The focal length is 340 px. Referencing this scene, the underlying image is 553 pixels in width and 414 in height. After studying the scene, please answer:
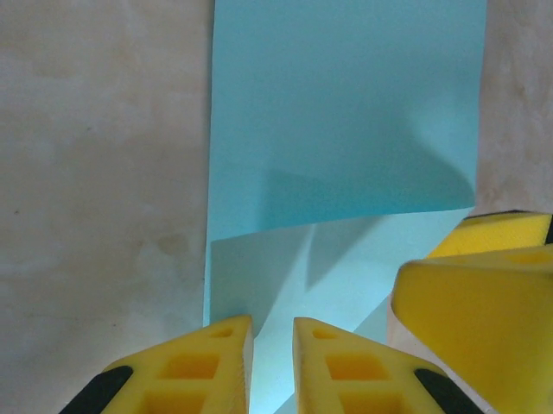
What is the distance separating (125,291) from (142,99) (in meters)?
0.060

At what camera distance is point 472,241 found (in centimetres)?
12.4

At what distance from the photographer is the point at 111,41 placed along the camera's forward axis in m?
0.101

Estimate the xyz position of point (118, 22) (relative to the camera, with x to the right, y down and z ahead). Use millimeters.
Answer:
(-46, -57, 101)

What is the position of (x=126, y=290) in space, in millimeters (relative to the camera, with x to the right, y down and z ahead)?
(-45, 25, 105)

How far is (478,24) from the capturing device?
21.0cm

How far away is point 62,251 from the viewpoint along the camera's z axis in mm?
95

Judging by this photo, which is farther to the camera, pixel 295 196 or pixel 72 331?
pixel 295 196

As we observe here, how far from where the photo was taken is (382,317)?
0.169m

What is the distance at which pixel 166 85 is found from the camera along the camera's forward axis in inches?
4.31

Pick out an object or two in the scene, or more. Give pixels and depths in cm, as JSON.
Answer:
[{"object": "beige worktop", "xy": [104, 172], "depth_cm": 10.1}]

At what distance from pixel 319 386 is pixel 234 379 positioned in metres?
0.015

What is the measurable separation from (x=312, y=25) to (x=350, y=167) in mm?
62

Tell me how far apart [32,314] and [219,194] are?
65 mm

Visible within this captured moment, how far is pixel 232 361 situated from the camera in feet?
0.218

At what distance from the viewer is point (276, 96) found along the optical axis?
0.132 metres

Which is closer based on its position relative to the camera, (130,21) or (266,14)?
(130,21)
